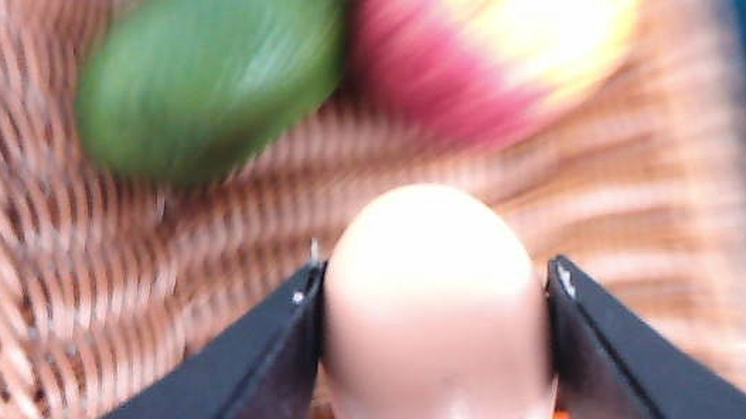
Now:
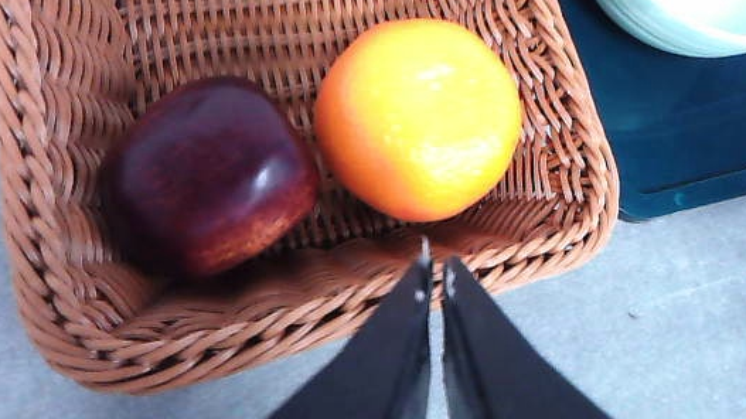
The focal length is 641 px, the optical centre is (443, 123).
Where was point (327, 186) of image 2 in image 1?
out of view
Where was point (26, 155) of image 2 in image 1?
out of view
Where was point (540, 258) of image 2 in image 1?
out of view
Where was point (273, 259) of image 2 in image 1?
out of view
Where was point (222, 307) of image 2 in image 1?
out of view
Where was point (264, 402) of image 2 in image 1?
out of view
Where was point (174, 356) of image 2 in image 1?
out of view
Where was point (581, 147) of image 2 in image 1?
out of view
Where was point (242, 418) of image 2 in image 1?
out of view
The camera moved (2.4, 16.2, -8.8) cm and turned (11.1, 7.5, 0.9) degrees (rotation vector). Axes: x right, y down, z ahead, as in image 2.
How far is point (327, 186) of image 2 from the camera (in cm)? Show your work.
In image 1: out of view, so can't triangulate
Estimated depth ≈ 26.0 cm
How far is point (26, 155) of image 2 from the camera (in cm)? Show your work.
In image 1: out of view, so can't triangulate
Estimated depth ≈ 18.9 cm
